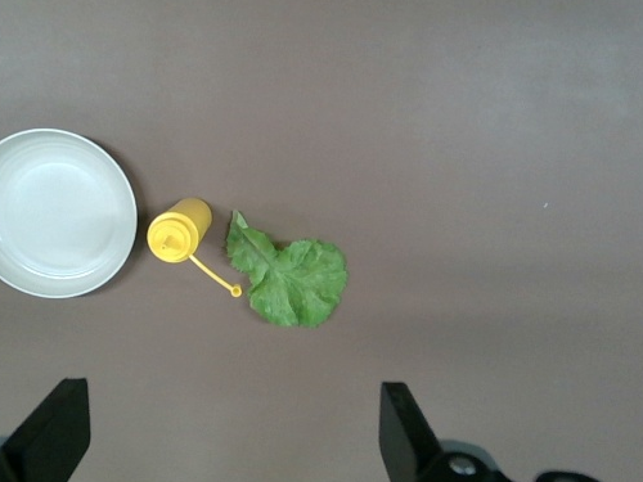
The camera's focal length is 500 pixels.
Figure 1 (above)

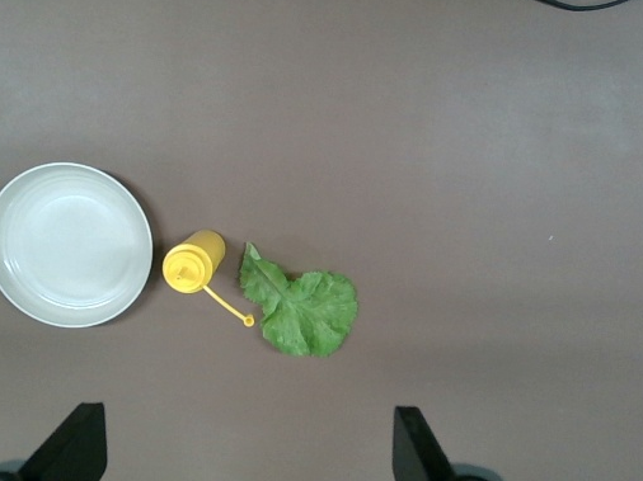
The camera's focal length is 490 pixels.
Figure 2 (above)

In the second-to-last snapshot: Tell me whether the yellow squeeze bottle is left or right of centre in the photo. left
